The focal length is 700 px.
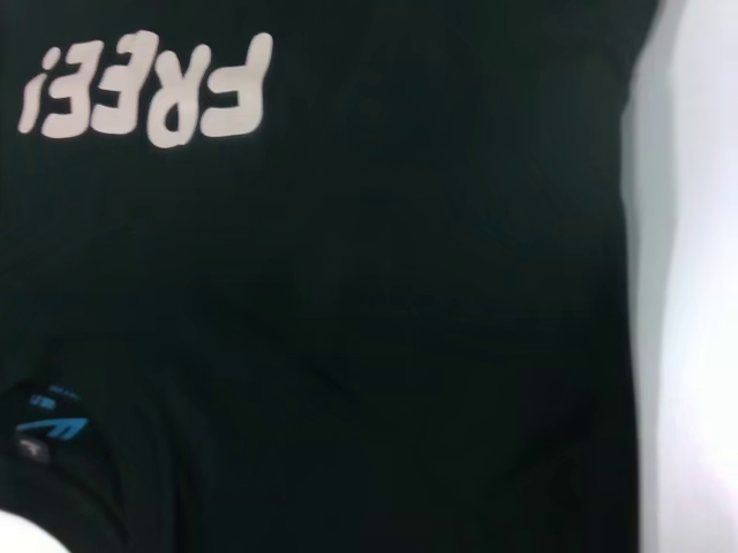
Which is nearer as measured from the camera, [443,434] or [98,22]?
[443,434]

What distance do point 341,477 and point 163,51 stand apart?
224 mm

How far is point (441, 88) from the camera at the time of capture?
26.0 centimetres

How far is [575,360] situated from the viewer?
0.718ft

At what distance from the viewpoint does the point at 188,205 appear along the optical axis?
0.31m

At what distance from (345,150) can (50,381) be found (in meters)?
0.18

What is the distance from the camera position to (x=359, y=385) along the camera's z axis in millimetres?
253

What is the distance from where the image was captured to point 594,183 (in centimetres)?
22.6

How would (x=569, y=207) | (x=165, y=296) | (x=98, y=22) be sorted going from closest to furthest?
(x=569, y=207)
(x=165, y=296)
(x=98, y=22)

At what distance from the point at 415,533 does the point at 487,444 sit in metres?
0.04

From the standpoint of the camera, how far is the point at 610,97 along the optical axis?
229 mm

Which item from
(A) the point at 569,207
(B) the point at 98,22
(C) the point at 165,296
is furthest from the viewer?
(B) the point at 98,22

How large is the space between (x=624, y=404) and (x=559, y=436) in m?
0.02

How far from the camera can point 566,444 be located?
0.711 ft

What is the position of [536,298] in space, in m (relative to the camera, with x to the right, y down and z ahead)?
(0.052, 0.006, 0.227)

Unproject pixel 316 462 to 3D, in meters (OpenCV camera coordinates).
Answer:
(-0.021, 0.067, 0.255)

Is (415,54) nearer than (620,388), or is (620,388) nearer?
(620,388)

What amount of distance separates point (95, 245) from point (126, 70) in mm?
90

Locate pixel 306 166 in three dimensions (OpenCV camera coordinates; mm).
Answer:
(-28, -46, 284)

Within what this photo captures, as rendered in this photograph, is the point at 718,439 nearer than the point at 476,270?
Yes

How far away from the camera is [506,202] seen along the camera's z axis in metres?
0.24

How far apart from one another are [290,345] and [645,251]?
5.22 inches

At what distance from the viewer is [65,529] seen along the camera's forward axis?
0.31m
